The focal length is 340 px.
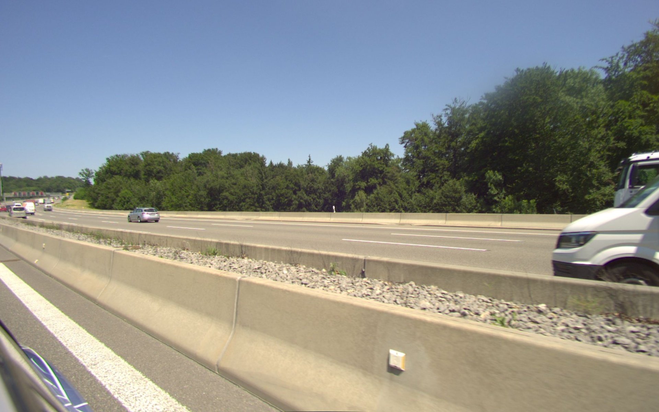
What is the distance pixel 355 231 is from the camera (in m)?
19.3

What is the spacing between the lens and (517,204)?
43.1m

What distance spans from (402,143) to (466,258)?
71.9m

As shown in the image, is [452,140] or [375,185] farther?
[375,185]

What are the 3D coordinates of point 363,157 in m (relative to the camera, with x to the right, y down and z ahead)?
(7.95, -9.18, 68.63)

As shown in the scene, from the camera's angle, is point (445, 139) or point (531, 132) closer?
point (531, 132)

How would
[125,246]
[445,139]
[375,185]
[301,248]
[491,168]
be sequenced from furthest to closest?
[375,185]
[445,139]
[491,168]
[301,248]
[125,246]

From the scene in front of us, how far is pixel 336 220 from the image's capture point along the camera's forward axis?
29.8 m

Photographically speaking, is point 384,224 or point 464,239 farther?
point 384,224

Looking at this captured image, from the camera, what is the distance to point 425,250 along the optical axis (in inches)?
425

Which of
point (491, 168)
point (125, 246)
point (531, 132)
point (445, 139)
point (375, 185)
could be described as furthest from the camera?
point (375, 185)

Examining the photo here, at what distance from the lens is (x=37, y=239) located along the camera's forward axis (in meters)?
9.65

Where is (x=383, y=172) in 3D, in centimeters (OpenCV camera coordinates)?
(1201, -645, 6930)

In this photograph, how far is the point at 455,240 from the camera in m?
13.6

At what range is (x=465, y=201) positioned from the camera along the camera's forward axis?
49241 millimetres

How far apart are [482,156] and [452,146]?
10460 millimetres

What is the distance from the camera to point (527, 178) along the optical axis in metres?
44.4

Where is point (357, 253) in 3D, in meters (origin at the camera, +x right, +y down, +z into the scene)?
(1.02, 1.45, 10.49)

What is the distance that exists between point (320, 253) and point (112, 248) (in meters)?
5.45

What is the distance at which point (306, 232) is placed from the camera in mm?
18831

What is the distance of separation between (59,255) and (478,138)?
55.1 meters

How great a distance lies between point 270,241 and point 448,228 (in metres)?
11.5

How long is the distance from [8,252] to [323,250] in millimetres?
11062
